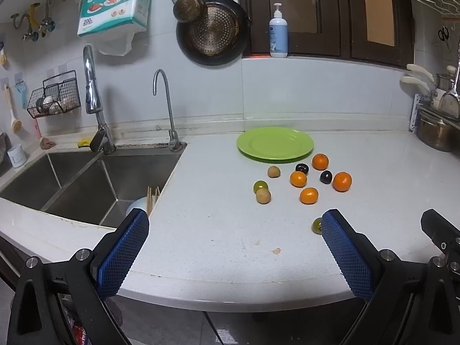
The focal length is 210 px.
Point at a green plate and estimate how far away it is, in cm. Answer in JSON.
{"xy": [268, 142], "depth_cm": 61.7}
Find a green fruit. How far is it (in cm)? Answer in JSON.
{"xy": [261, 184], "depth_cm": 40.4}
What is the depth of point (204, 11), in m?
0.505
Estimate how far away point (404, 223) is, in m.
0.281
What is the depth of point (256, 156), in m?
0.522
